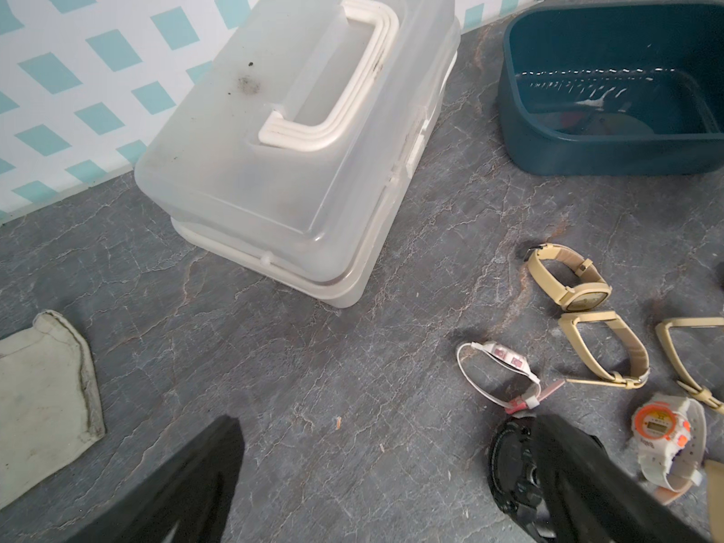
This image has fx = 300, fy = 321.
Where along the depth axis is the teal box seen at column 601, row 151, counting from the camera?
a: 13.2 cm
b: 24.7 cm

b

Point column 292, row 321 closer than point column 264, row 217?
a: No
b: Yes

a

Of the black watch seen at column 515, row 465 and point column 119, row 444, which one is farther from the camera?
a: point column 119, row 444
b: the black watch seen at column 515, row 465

a

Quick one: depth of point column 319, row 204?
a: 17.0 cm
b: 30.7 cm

a

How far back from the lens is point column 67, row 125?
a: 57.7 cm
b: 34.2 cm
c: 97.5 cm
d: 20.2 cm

b

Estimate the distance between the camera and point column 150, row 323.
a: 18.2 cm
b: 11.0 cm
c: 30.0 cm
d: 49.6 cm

c

